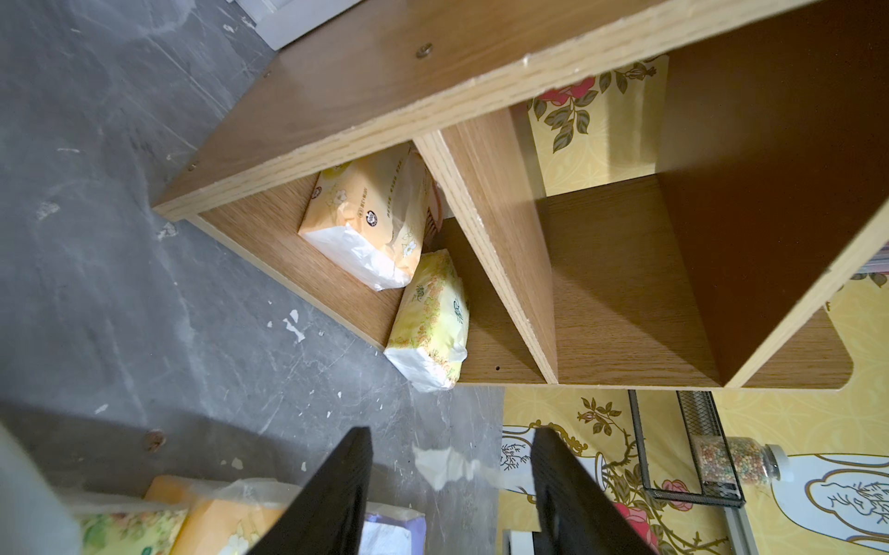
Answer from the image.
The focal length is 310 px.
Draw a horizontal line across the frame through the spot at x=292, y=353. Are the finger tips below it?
Yes
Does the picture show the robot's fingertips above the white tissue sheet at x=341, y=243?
No
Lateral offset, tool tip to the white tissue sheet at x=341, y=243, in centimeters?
Left: 7.8 cm
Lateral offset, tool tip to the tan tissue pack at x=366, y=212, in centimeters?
Left: 6.0 cm
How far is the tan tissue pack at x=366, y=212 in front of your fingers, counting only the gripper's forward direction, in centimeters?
16.0 cm
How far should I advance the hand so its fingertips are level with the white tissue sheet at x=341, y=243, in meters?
0.151 m
